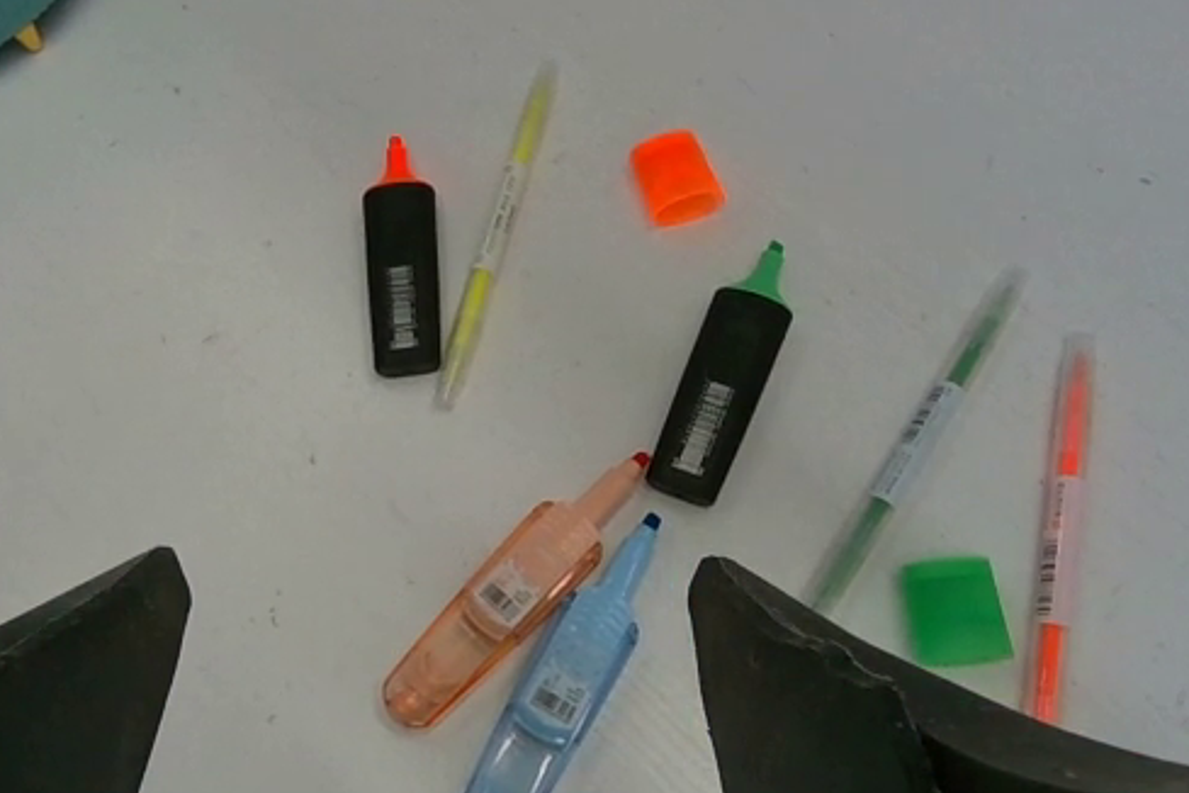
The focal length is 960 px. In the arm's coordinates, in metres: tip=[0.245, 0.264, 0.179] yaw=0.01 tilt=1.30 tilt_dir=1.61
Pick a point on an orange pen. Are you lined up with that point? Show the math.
Orange pen: pixel (1075, 373)
Where the gripper would land if it went straight down: (516, 726)
Error right in the picture ≈ 0.186 m
Error up in the picture ≈ 0.112 m
Picture right, in the arm's axes = (cos(yaw), sin(yaw)) = (cos(0.01), sin(0.01)) = (1.000, 0.010)
Picture up, in the arm's axes = (-sin(yaw), cos(yaw)) = (-0.010, 1.000)
Move = error right * picture right + error up * picture up = 0.186 * (1.000, 0.010) + 0.112 * (-0.010, 1.000) = (0.185, 0.114) m
New position = tip + move = (0.245, 0.264) + (0.185, 0.114) = (0.430, 0.378) m
Distance to move = sqrt(0.185^2 + 0.114^2) = 0.217 m
Lined up (within 0.02 m)? 0.217 >= 0.02, so no
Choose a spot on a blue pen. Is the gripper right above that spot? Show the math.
Blue pen: pixel (575, 667)
Where the gripper would land if it went straight down: (516, 726)
Error right in the picture ≈ 0.018 m
Error up in the picture ≈ 0.018 m
Picture right, in the arm's axes = (cos(yaw), sin(yaw)) = (cos(0.01), sin(0.01)) = (1.000, 0.010)
Picture up, in the arm's axes = (-sin(yaw), cos(yaw)) = (-0.010, 1.000)
Move = error right * picture right + error up * picture up = 0.018 * (1.000, 0.010) + 0.018 * (-0.010, 1.000) = (0.018, 0.018) m
New position = tip + move = (0.245, 0.264) + (0.018, 0.018) = (0.263, 0.282) m
Distance to move = sqrt(0.018^2 + 0.018^2) = 0.025 m
Lined up (within 0.02 m)? 0.025 >= 0.02, so no
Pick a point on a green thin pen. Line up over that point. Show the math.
Green thin pen: pixel (908, 458)
Where the gripper would land if it went straight down: (516, 726)
Error right in the picture ≈ 0.127 m
Error up in the picture ≈ 0.083 m
Picture right, in the arm's axes = (cos(yaw), sin(yaw)) = (cos(0.01), sin(0.01)) = (1.000, 0.010)
Picture up, in the arm's axes = (-sin(yaw), cos(yaw)) = (-0.010, 1.000)
Move = error right * picture right + error up * picture up = 0.127 * (1.000, 0.010) + 0.083 * (-0.010, 1.000) = (0.126, 0.084) m
New position = tip + move = (0.245, 0.264) + (0.126, 0.084) = (0.371, 0.348) m
Distance to move = sqrt(0.126^2 + 0.084^2) = 0.151 m
Already lined up (within 0.02 m)? 0.151 >= 0.02, so no
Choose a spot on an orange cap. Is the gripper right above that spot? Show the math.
Orange cap: pixel (682, 190)
Where the gripper would land if it went straight down: (516, 726)
Error right in the picture ≈ 0.063 m
Error up in the picture ≈ 0.187 m
Picture right, in the arm's axes = (cos(yaw), sin(yaw)) = (cos(0.01), sin(0.01)) = (1.000, 0.010)
Picture up, in the arm's axes = (-sin(yaw), cos(yaw)) = (-0.010, 1.000)
Move = error right * picture right + error up * picture up = 0.063 * (1.000, 0.010) + 0.187 * (-0.010, 1.000) = (0.061, 0.188) m
New position = tip + move = (0.245, 0.264) + (0.061, 0.188) = (0.306, 0.452) m
Distance to move = sqrt(0.061^2 + 0.188^2) = 0.198 m
Lined up (within 0.02 m)? 0.198 >= 0.02, so no
